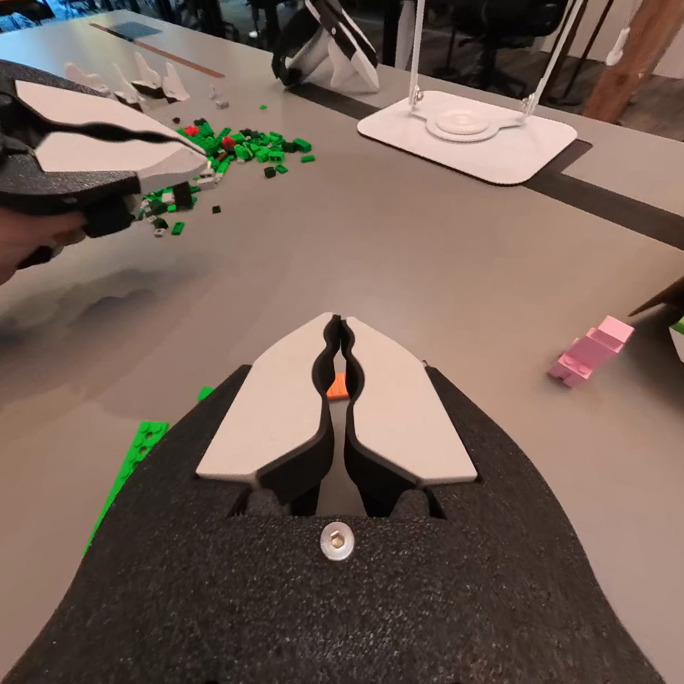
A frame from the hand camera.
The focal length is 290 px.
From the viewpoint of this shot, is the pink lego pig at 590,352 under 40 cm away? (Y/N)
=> Y.
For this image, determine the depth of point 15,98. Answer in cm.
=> 15.0
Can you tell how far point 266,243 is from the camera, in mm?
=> 261
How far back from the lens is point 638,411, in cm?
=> 16.5
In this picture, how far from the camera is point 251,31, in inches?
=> 130.1
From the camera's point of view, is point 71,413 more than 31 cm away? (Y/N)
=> N.
